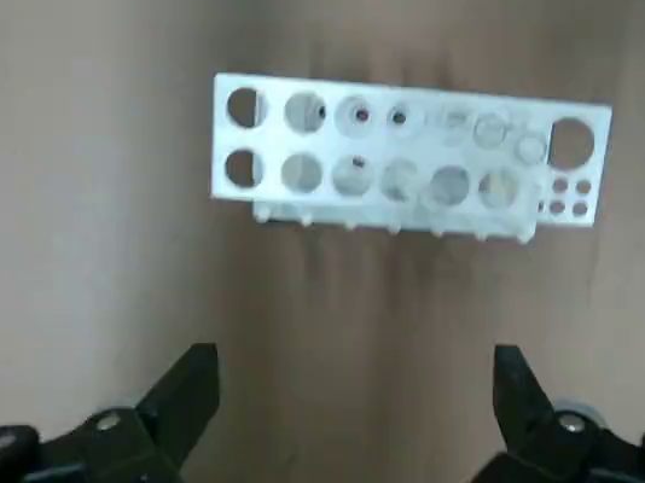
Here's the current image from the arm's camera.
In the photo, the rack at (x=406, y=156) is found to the right of the gripper.
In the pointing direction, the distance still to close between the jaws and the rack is twelve centimetres.
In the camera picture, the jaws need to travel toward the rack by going up.
